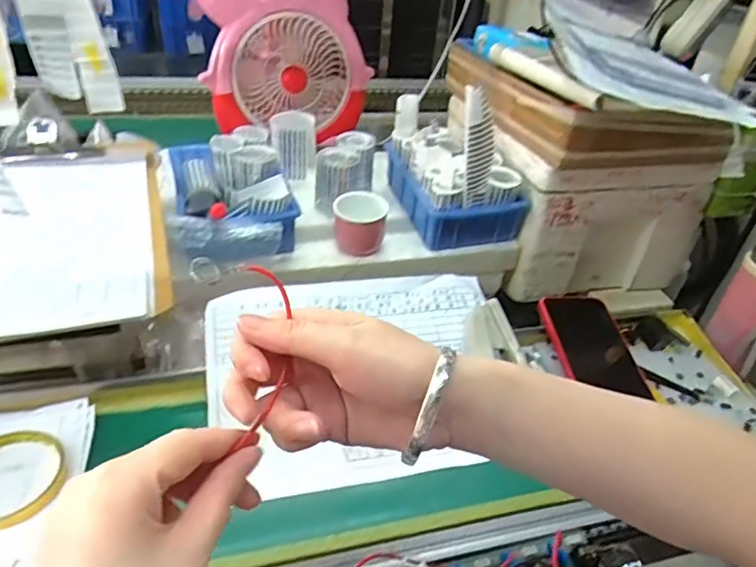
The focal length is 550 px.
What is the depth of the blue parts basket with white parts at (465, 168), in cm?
68.5
